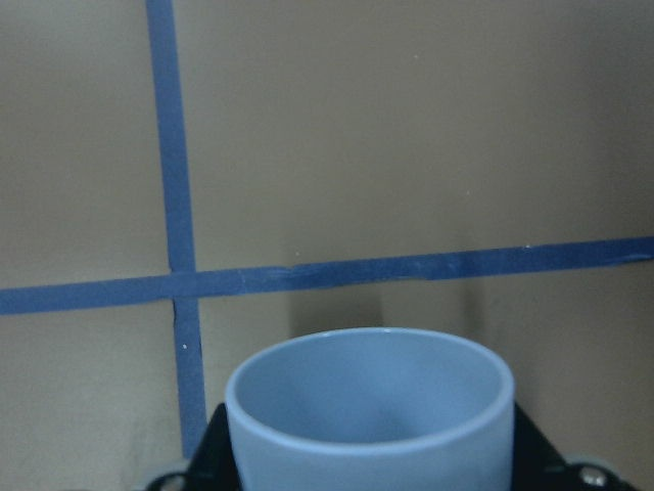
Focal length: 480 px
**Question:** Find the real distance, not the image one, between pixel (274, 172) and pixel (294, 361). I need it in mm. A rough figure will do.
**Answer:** 72

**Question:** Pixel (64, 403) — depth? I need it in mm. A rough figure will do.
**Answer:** 181

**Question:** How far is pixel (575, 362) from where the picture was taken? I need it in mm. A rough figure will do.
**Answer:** 178

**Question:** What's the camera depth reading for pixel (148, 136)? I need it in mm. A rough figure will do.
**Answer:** 181

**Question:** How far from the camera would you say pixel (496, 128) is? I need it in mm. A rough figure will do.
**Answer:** 178

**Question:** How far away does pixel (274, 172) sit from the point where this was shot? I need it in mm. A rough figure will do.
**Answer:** 180

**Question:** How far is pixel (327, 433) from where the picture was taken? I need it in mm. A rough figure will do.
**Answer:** 174

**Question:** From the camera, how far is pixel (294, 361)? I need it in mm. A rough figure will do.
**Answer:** 178

